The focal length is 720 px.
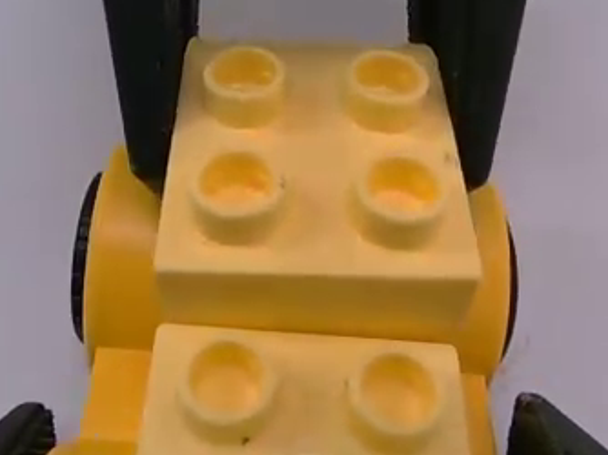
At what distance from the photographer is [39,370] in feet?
0.364

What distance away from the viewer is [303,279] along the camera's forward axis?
7.3 centimetres

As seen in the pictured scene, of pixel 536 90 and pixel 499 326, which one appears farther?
pixel 536 90

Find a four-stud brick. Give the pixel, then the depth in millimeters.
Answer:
(317, 257), 74 millimeters

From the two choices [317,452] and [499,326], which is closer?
[317,452]

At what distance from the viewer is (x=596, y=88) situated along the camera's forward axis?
0.166m

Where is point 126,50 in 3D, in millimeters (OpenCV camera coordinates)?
(-20, -20, 79)

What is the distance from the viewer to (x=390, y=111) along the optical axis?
0.084 meters

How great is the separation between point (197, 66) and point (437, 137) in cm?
3.1

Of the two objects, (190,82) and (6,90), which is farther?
(6,90)

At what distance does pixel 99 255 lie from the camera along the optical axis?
3.59 inches

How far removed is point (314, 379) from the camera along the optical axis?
7.3 cm

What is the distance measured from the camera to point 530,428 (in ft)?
0.281

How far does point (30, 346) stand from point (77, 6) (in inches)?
3.52

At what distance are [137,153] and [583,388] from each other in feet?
0.269

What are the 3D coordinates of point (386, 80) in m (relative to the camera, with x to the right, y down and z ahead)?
(0.010, -0.019, 0.090)

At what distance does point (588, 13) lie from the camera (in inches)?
7.24
